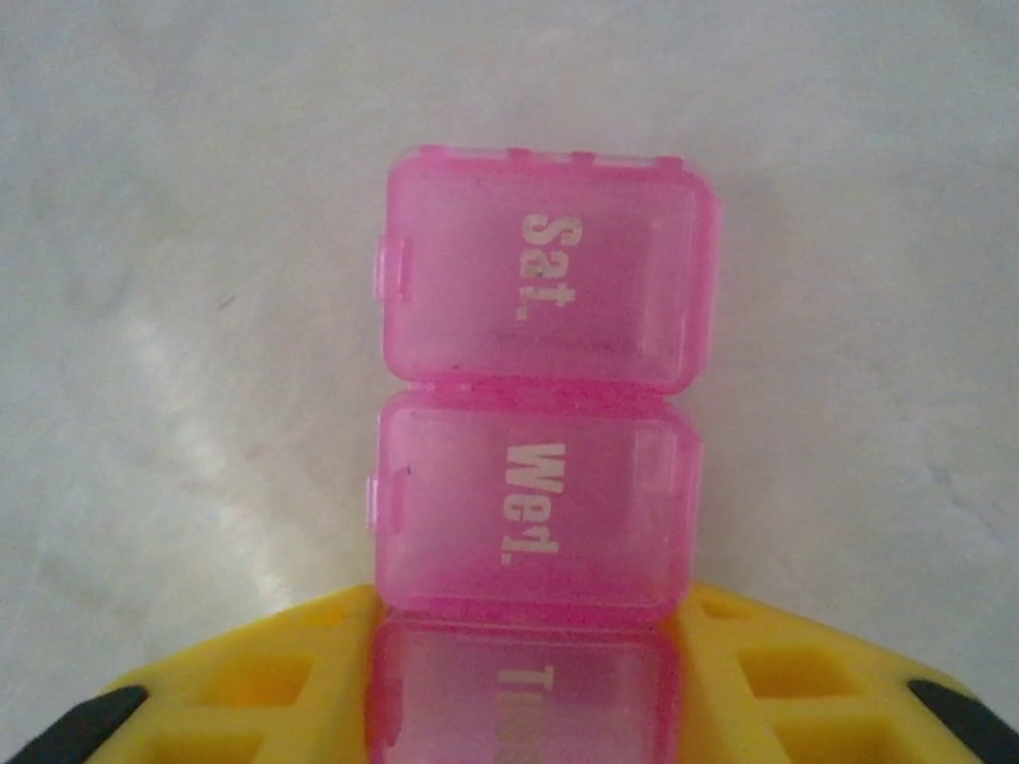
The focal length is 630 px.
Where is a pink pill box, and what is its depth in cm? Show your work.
Pixel: (546, 279)
Endpoints: (525, 619), (552, 155)
Size in pixels = √((552 − 525)² + (619 − 155)²) = 465 px
Actual size ≈ 5.6 cm
Depth = focal length × actual size ÷ size in pixels = 630 × 5.6 ÷ 465 = 7.6 cm
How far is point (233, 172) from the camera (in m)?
0.099
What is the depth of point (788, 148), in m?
0.093
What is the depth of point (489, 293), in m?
0.077
